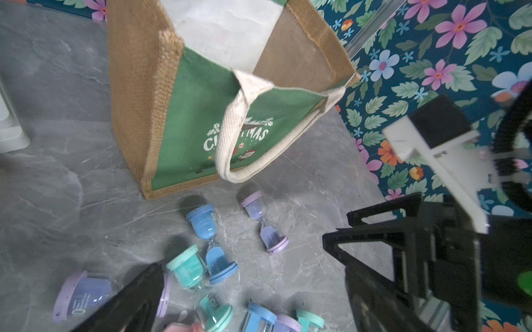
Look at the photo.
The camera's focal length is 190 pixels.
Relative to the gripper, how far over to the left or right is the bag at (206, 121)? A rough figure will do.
left by 5 cm
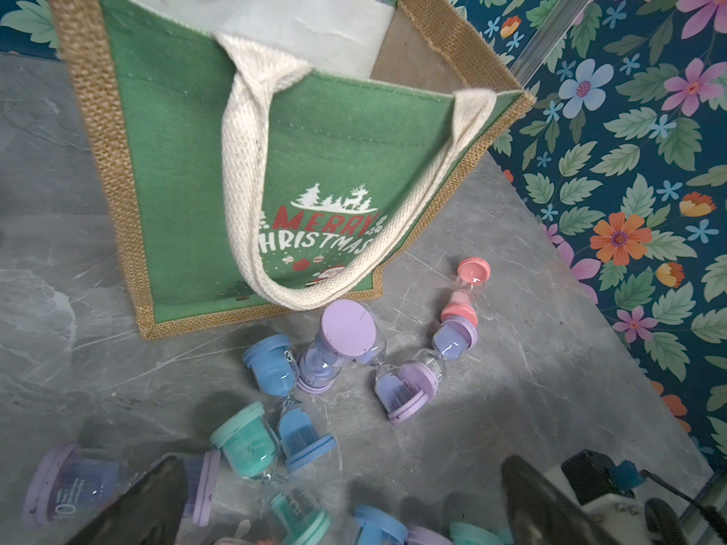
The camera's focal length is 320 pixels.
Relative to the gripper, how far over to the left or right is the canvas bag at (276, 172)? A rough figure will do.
left by 4 cm
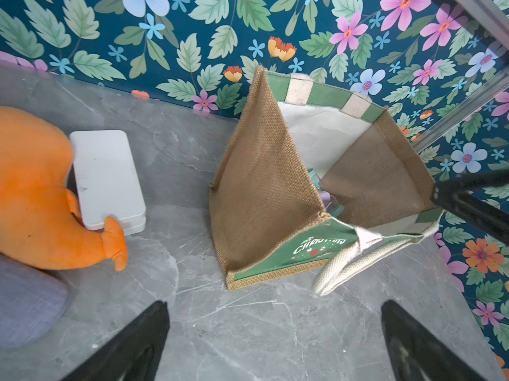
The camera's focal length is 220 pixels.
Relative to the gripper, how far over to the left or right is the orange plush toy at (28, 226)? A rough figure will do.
left by 26 cm
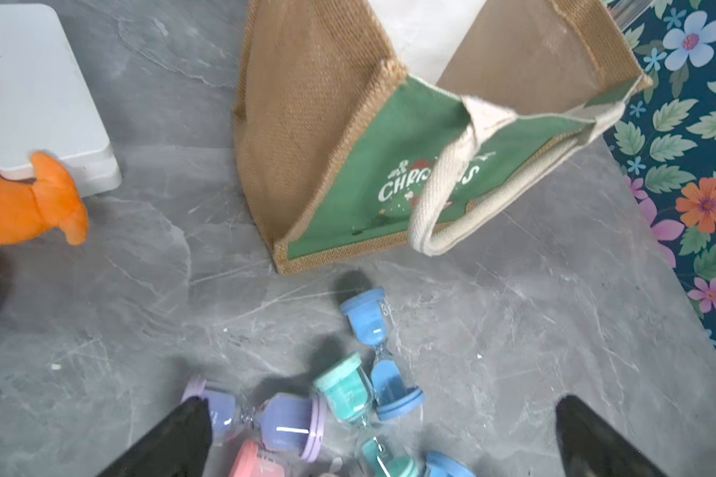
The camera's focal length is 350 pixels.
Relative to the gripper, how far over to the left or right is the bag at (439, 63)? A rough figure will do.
right by 6 cm
